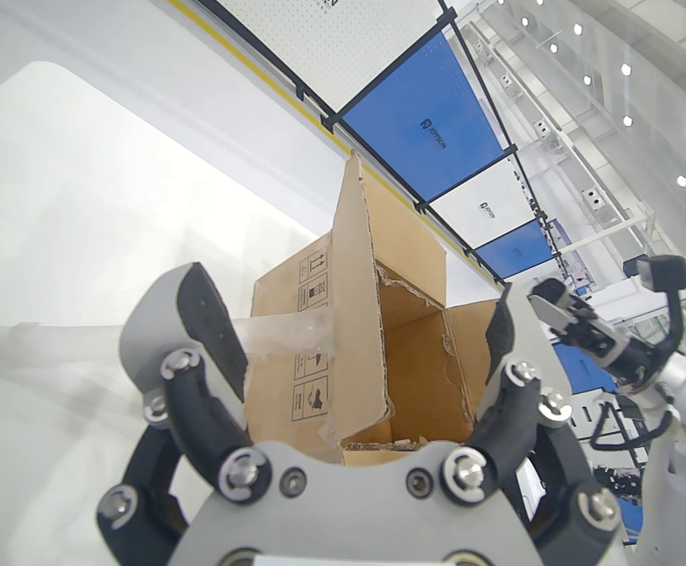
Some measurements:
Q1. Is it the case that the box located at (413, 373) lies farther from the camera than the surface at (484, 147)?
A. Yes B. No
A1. B.

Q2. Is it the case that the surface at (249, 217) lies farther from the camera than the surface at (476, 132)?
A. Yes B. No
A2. B.

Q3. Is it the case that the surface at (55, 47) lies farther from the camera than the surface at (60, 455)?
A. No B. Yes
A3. B.

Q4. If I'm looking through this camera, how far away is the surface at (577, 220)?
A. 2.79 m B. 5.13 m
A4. B.

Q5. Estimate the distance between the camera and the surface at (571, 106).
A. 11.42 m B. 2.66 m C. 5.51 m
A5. C.

